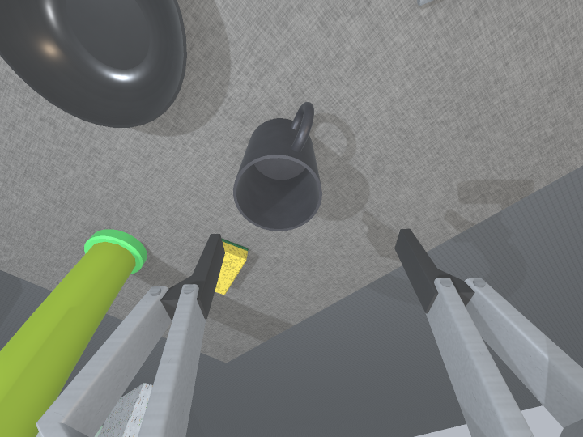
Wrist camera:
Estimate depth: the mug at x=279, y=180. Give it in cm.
35.9 cm
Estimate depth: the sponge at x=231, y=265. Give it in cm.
42.4 cm
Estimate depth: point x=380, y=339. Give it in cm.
210.9 cm
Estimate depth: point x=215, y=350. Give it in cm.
64.5 cm
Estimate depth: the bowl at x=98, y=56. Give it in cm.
27.3 cm
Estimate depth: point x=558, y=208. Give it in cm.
135.1 cm
